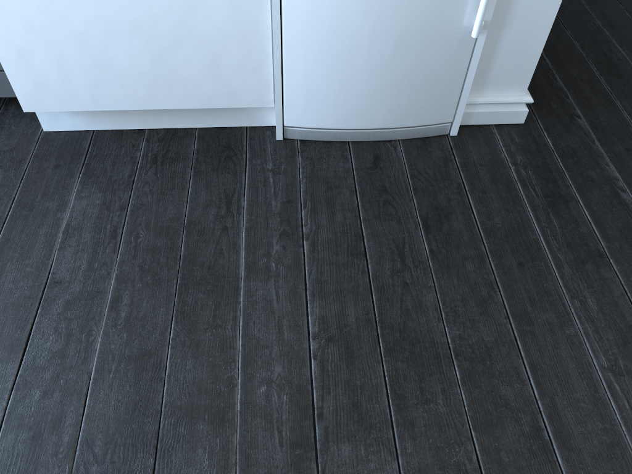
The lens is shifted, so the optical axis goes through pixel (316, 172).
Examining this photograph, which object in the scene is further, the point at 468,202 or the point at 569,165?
the point at 569,165

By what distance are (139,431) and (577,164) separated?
1.53m

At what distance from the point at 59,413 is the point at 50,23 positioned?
99 centimetres

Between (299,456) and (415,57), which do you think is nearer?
(299,456)

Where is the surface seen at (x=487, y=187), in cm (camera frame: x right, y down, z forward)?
(55, 5, 173)

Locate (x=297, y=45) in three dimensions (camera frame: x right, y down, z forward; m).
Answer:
(-0.05, -0.37, 1.57)

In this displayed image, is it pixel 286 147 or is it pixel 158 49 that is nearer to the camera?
pixel 158 49

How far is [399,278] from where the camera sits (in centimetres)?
148

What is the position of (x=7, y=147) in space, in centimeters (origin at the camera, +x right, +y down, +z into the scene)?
(-102, -8, 179)

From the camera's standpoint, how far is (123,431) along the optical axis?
120 centimetres

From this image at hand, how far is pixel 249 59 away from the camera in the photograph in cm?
161

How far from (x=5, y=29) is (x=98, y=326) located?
2.77 feet

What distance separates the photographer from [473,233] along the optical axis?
5.24 feet

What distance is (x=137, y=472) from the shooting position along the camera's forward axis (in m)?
1.14

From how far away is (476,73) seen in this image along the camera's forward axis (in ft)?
5.87

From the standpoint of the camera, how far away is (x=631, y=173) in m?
1.79

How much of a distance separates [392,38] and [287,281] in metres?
0.74

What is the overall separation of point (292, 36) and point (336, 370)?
904 mm

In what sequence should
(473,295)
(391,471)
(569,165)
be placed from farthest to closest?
(569,165), (473,295), (391,471)

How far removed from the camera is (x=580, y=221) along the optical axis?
5.39 ft

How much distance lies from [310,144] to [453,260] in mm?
613

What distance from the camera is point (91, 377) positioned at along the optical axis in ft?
4.18

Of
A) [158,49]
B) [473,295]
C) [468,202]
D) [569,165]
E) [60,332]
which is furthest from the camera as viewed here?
[569,165]
